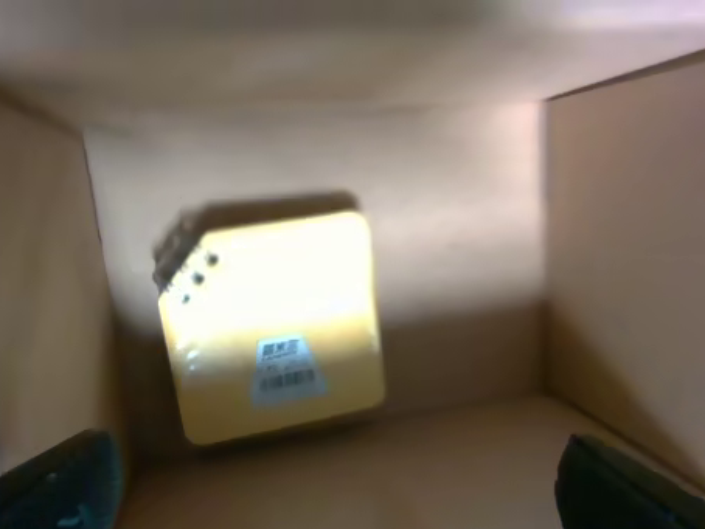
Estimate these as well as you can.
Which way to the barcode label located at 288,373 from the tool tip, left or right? left
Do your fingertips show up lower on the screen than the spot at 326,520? no
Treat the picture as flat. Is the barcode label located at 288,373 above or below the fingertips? above
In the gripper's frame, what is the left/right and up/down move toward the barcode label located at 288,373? left by 1.7 cm, down by 4.6 cm
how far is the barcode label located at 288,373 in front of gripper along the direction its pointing 8.9 cm
